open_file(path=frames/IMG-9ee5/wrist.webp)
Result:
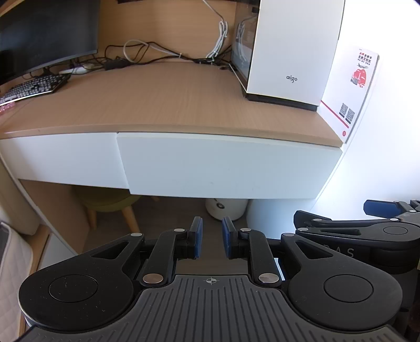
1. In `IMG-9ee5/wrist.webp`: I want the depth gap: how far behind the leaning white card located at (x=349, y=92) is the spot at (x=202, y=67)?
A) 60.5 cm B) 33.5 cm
B
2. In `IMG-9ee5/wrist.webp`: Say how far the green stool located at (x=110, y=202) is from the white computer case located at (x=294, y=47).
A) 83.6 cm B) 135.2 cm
A
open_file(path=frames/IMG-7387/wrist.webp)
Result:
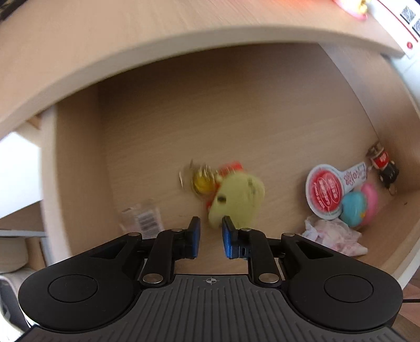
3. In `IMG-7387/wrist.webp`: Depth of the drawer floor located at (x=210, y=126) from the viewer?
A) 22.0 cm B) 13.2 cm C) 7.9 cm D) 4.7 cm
A
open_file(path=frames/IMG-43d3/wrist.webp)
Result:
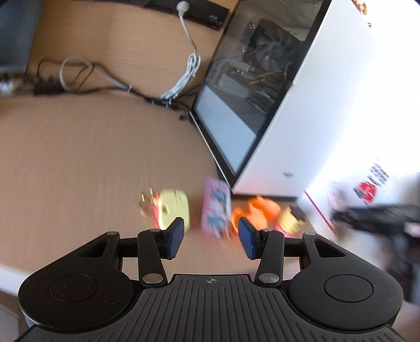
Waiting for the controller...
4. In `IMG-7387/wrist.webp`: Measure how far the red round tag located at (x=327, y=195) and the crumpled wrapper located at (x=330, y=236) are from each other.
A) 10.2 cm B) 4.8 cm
B
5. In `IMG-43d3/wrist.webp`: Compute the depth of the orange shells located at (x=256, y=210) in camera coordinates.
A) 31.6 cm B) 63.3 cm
A
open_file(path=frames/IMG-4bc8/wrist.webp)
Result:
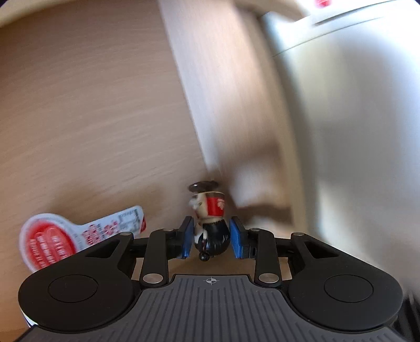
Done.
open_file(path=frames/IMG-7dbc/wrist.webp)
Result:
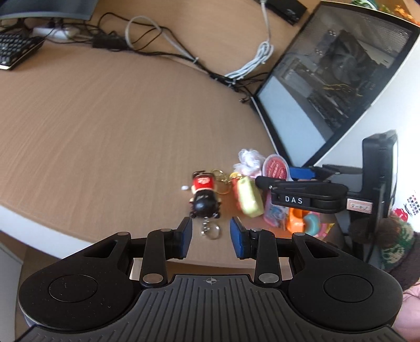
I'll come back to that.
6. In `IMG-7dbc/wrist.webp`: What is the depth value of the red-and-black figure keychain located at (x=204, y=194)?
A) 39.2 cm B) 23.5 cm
B
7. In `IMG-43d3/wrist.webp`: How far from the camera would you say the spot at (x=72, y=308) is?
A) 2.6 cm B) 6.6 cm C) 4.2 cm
C
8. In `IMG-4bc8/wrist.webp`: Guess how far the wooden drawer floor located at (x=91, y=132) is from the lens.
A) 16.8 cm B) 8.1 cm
A
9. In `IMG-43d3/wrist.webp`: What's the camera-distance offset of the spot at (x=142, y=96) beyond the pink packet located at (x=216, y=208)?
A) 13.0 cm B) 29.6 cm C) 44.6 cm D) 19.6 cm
B
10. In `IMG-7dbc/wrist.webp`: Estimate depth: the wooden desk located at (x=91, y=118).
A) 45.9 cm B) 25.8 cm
B
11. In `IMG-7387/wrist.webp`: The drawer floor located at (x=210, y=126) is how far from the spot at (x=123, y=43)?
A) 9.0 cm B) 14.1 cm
B
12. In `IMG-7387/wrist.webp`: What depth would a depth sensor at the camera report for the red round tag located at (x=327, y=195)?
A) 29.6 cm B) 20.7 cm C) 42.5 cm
B
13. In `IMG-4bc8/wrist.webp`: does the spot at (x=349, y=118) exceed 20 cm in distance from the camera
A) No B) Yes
A
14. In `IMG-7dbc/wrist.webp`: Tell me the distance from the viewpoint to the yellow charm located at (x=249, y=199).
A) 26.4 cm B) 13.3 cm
A
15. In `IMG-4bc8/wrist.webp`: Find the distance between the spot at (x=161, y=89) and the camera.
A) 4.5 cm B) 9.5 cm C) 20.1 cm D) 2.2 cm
C
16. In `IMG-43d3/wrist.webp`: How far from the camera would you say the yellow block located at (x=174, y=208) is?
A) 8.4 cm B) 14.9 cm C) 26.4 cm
C
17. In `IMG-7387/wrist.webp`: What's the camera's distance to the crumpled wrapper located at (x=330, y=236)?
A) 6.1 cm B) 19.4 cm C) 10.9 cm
B
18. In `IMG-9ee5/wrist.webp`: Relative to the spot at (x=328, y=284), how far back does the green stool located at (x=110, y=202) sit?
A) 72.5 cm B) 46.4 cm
A
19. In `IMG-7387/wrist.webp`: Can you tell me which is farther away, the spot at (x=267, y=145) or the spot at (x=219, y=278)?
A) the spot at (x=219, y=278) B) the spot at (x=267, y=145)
B
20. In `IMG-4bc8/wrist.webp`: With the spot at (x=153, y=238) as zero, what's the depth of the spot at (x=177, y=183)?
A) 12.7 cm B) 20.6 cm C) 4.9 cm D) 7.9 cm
A
